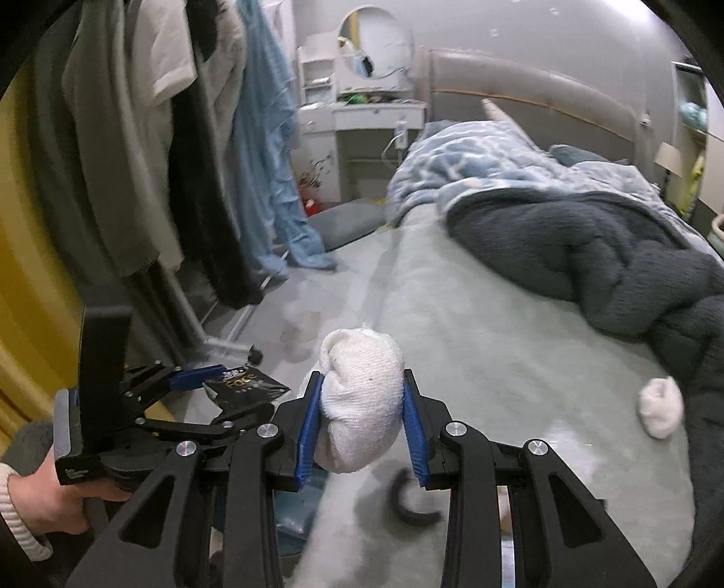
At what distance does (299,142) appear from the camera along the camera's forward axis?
974 millimetres

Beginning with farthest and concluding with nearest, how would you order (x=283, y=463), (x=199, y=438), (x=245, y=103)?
(x=245, y=103), (x=199, y=438), (x=283, y=463)

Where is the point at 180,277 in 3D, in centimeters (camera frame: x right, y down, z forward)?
(-53.3, -8.0, 69.1)

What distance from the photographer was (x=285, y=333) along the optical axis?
924mm

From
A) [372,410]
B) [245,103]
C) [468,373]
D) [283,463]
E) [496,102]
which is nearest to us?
[283,463]

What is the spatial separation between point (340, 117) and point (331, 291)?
96.4cm

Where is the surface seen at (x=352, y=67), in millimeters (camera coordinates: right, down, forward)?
(-54, -1459, 1244)

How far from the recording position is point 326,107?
3.988 feet

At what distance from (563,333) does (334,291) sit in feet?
2.91

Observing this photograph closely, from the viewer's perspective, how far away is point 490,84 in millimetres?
1046

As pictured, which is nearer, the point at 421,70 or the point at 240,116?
the point at 240,116

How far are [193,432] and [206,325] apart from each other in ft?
3.12

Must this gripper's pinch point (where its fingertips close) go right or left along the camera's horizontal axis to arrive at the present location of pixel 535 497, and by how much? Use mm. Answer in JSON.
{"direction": "right", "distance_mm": 40}

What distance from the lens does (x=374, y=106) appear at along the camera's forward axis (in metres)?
1.18

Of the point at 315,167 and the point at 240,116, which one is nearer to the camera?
the point at 240,116

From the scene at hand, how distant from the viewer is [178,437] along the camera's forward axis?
5.10 inches

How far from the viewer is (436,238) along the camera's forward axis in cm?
46.9

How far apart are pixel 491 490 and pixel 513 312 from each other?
0.31 metres

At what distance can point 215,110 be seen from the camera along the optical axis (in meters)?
0.64

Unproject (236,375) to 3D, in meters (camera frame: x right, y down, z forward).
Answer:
(-0.117, 0.066, 0.236)

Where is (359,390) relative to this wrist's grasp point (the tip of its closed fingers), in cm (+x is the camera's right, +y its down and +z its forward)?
(-0.2, -0.4, -2.8)

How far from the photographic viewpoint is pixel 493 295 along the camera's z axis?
0.34 meters

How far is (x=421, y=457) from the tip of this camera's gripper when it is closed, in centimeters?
6.3

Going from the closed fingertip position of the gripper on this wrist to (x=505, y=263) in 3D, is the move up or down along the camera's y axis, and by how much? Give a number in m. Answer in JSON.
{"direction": "up", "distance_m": 0.094}

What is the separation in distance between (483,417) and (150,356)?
816 mm

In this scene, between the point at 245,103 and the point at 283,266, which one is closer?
the point at 245,103

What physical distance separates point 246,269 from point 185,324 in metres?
0.40
